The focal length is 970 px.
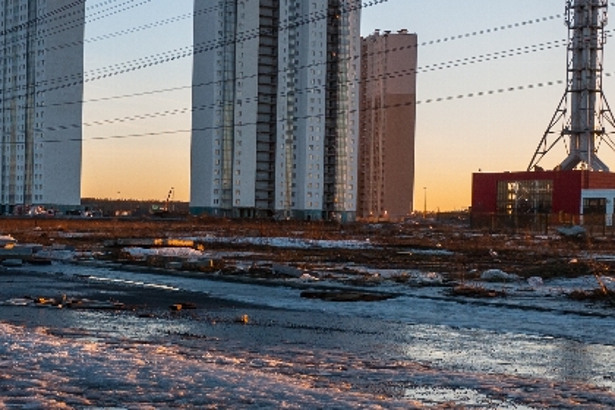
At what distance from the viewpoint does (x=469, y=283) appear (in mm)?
28198

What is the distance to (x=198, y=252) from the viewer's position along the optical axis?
40600 mm

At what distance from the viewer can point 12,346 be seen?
1254 centimetres

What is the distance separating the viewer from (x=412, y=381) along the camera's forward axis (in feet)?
37.0

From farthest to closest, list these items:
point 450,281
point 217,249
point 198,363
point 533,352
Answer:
1. point 217,249
2. point 450,281
3. point 533,352
4. point 198,363

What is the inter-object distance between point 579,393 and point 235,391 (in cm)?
382

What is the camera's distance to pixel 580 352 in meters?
15.0

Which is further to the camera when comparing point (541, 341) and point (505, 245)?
point (505, 245)

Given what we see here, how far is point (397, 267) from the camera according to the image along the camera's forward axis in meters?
36.1

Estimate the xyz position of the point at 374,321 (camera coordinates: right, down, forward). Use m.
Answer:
(1.21, 2.18, 18.41)

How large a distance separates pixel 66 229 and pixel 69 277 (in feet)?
164

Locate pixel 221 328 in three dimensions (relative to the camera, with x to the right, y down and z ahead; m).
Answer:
(-1.45, 2.09, 16.30)

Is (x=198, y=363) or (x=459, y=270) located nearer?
(x=198, y=363)

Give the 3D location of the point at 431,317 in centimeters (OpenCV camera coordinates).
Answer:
(240, 223, 1968)

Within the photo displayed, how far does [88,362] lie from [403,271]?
2252 centimetres

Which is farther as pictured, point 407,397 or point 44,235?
point 44,235

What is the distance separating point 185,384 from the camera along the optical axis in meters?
10.3

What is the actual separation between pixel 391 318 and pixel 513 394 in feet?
27.6

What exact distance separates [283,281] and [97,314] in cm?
1003

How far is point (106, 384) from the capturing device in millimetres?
10053

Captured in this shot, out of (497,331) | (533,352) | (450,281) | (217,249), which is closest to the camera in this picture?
(533,352)

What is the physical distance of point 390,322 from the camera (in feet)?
59.9

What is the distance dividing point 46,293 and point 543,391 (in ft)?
45.8
